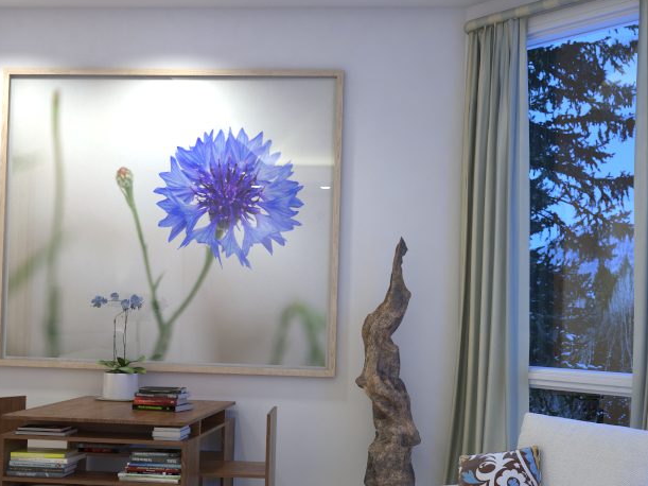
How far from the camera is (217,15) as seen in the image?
465cm

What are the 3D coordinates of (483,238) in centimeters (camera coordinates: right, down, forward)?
(72, -2, 425)

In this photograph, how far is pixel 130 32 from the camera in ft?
15.4

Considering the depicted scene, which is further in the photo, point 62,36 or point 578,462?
point 62,36

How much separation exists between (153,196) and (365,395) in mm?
1405

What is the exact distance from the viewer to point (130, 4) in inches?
183

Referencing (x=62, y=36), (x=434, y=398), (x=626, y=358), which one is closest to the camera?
(x=626, y=358)

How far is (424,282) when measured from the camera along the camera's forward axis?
4.43 meters

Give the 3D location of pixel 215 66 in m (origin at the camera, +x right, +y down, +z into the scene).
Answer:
(-0.52, -0.85, 4.63)

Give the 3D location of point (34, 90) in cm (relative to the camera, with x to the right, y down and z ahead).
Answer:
(-142, -74, 471)

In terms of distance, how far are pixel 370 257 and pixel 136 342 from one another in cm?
121

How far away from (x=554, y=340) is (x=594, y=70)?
1.17 meters

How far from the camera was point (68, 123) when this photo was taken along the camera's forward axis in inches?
184

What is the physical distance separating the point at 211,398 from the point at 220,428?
0.15 meters

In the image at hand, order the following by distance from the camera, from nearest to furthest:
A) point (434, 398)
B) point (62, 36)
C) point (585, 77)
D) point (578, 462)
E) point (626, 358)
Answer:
point (578, 462) < point (626, 358) < point (585, 77) < point (434, 398) < point (62, 36)

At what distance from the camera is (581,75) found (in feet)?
13.3

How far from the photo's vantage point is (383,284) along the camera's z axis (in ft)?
14.6

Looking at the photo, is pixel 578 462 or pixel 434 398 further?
pixel 434 398

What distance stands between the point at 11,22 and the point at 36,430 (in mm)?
2155

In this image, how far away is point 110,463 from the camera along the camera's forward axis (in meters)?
4.54

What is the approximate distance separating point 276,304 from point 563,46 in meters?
1.76

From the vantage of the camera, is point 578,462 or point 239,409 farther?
point 239,409

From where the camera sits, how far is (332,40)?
4.57 m
